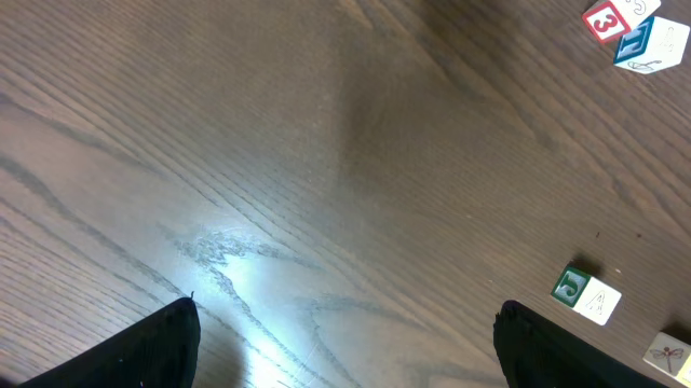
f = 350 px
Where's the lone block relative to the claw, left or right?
right
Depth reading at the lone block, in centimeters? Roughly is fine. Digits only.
27
